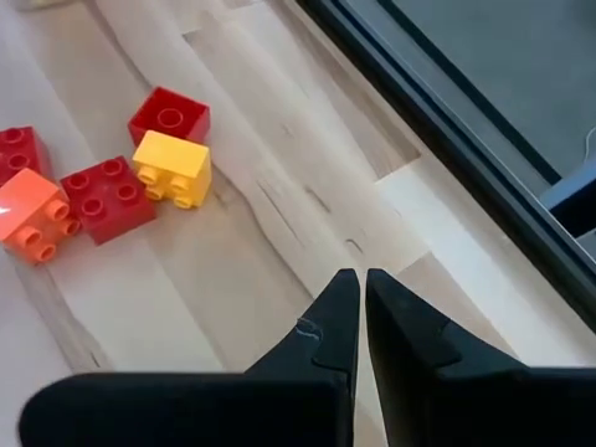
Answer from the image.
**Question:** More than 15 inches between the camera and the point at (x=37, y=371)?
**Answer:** No.

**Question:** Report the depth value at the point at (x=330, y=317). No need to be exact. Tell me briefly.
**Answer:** Maybe 3 inches.

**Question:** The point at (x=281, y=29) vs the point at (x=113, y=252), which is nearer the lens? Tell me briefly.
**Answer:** The point at (x=113, y=252), I think.

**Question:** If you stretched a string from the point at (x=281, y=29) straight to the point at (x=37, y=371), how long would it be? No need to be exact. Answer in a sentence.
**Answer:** The distance is about 10 inches.

